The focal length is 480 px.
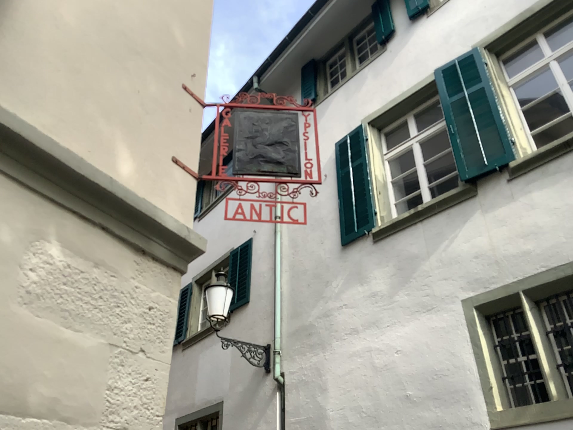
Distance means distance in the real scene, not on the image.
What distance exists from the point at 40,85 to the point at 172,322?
3.77 feet

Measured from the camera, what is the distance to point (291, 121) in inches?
114

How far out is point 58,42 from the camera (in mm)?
2080

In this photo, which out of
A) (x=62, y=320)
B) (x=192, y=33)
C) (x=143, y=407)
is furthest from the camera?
(x=192, y=33)

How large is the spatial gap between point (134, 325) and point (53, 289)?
39cm

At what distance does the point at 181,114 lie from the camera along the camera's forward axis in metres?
2.73

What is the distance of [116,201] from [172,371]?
0.81m

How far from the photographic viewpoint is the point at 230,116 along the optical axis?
2.91 m

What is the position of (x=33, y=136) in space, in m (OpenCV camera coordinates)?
(-0.89, -0.28, 1.72)

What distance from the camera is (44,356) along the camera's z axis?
1593mm

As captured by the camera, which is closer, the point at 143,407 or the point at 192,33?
the point at 143,407

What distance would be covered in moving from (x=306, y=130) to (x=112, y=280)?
147 centimetres

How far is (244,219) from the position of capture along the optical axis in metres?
2.56

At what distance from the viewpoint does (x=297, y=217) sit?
262 cm

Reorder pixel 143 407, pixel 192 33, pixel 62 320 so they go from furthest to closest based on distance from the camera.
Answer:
pixel 192 33 → pixel 143 407 → pixel 62 320

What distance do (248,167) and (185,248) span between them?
64 cm

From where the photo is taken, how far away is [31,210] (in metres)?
1.71

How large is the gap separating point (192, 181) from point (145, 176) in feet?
1.21

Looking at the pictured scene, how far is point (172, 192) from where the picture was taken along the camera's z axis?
2.43 m

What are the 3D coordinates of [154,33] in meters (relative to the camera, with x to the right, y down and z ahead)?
(-0.73, -1.04, 2.73)

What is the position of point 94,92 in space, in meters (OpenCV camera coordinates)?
(-0.86, -0.56, 2.18)

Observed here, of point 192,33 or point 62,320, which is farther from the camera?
point 192,33
